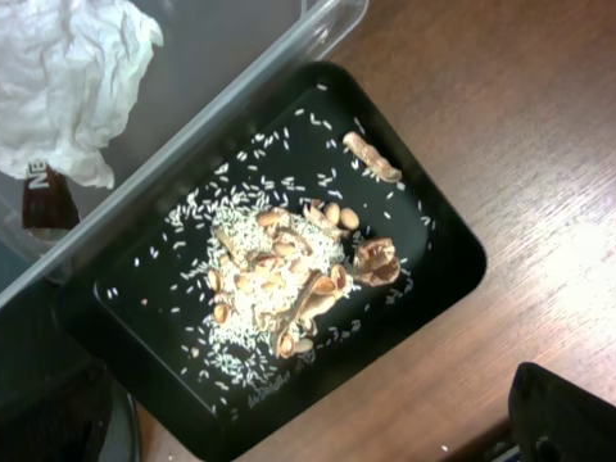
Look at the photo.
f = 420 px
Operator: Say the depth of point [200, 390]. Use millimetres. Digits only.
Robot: 358
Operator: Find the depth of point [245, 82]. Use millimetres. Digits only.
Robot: 207
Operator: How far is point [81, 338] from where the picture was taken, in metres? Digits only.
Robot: 0.315
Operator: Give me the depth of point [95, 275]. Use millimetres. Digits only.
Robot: 332
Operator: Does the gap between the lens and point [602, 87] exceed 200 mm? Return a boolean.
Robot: True
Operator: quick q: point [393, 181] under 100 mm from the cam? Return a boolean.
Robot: False
